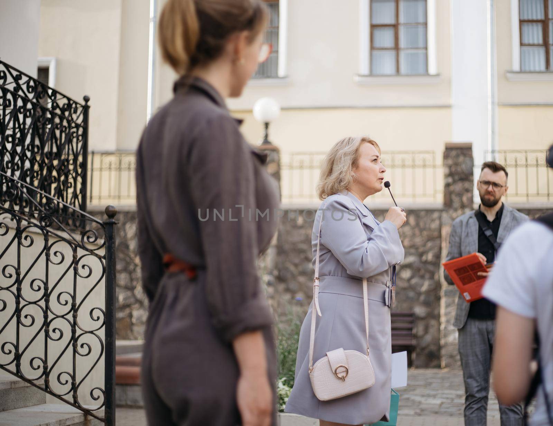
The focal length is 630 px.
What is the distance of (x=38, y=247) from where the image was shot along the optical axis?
5.64m

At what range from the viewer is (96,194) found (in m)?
13.5

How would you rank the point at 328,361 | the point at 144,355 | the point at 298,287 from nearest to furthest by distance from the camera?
the point at 144,355 → the point at 328,361 → the point at 298,287

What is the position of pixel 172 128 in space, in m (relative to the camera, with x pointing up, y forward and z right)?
(0.20, 1.52, -0.25)

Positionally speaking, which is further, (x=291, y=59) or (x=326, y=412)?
(x=291, y=59)

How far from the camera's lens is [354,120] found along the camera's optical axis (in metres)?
13.5

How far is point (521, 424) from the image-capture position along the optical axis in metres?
4.07

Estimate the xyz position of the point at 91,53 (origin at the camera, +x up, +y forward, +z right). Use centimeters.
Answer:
(343, 1364, -399)

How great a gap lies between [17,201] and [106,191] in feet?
23.3

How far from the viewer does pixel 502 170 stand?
4664 millimetres

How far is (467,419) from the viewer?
4.26 meters

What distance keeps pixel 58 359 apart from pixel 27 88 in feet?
10.4

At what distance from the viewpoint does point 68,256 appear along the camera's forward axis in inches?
240

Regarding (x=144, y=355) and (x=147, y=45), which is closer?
(x=144, y=355)

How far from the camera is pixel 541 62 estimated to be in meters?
13.3

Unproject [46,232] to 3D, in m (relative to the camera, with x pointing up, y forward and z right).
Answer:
(-0.13, 4.33, -1.57)

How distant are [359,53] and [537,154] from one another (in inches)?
165

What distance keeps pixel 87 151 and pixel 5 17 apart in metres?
1.75

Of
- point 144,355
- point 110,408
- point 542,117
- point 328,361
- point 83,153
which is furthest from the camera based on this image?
point 542,117

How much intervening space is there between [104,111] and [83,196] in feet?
21.6

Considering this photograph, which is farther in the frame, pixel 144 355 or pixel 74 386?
pixel 74 386

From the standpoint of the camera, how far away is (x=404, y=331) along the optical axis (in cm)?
993

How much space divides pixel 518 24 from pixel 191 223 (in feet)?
44.2
